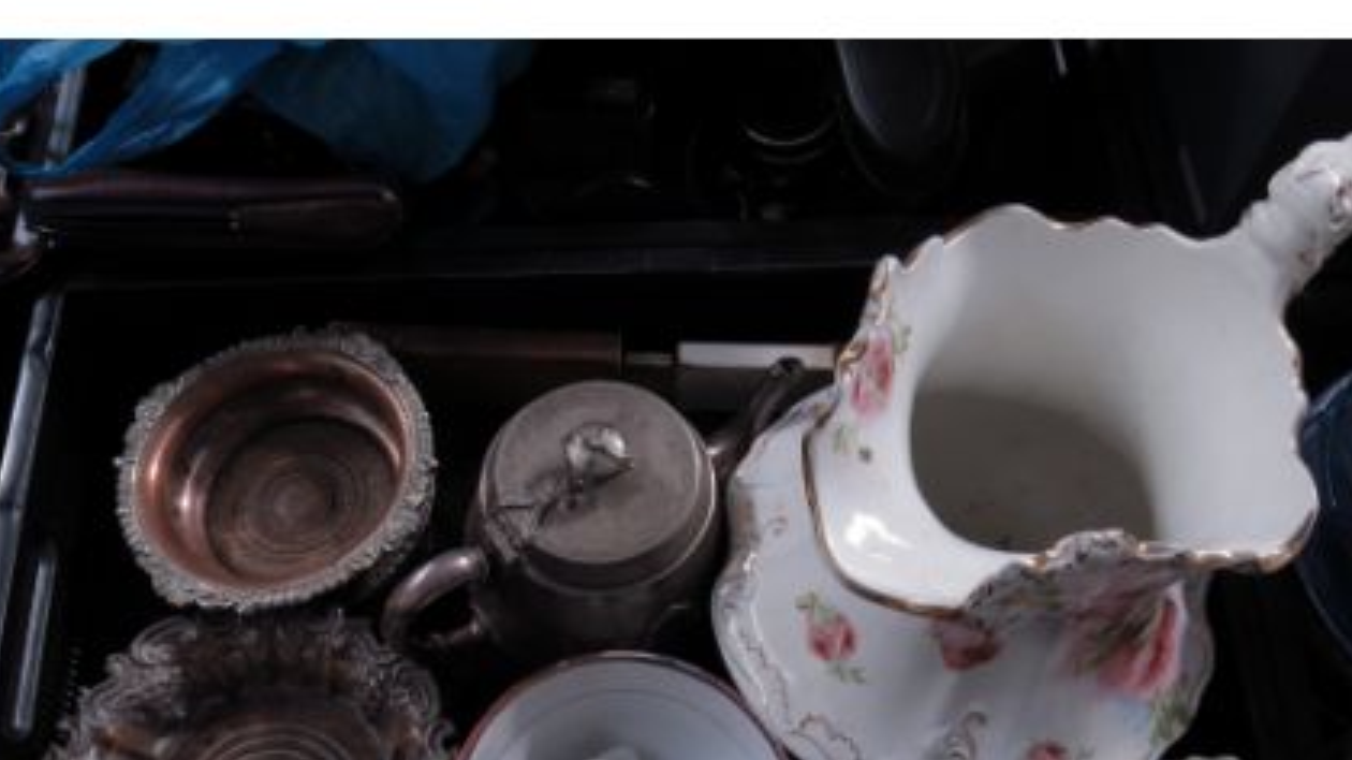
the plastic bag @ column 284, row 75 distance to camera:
42.2 inches
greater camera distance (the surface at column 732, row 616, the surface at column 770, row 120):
the surface at column 770, row 120
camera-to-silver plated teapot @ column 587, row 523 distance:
38.6 inches
